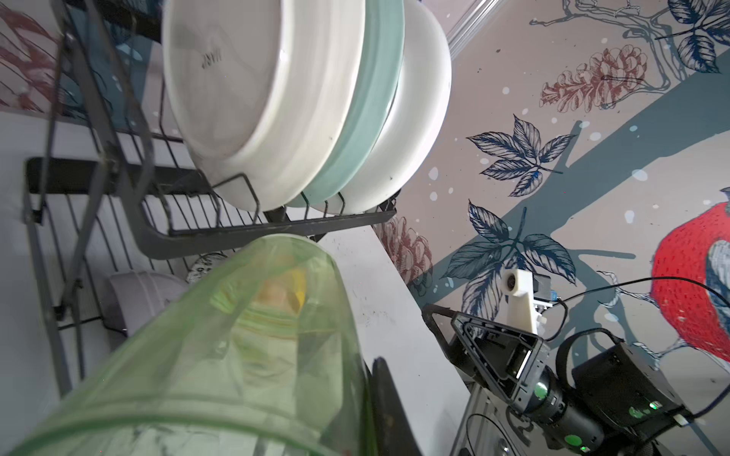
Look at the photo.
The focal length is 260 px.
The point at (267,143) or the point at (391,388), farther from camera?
point at (267,143)

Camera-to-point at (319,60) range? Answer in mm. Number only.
129

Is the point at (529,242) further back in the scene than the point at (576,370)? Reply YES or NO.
YES.

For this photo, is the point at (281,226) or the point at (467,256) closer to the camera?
point at (281,226)

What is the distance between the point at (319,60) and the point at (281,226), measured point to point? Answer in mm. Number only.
98

